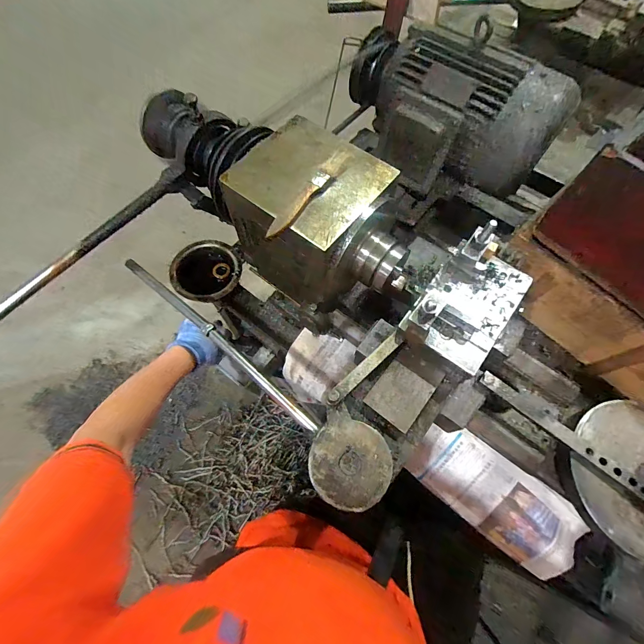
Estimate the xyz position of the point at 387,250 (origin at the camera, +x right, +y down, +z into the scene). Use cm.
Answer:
(8.3, -9.1, 42.5)

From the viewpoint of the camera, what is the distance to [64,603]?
19.2cm

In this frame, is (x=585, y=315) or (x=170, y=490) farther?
(x=170, y=490)

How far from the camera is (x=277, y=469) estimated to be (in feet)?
3.757

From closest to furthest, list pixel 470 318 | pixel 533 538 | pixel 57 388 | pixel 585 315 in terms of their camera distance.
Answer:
pixel 470 318, pixel 533 538, pixel 585 315, pixel 57 388

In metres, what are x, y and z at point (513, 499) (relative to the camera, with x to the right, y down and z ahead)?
(0.295, 0.274, 0.513)

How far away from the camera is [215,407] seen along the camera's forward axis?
1306mm

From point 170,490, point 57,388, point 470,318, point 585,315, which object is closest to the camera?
point 470,318

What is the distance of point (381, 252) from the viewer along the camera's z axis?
42.5cm

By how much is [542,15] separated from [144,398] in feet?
4.482

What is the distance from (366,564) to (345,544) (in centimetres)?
3.9

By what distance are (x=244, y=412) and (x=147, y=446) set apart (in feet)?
1.108

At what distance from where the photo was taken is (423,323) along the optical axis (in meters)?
0.404

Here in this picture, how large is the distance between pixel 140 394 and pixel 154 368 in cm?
3.9

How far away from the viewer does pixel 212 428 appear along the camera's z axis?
1262 millimetres

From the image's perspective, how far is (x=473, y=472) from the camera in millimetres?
531

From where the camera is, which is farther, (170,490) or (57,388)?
(57,388)

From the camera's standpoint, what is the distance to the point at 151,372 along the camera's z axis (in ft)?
1.491

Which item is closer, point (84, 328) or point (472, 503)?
point (472, 503)

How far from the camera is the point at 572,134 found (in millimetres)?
876

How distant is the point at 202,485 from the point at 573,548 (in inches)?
42.40

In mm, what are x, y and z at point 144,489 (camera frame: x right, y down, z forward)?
(-612, 578, 1146)

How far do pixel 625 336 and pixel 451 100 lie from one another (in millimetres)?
461
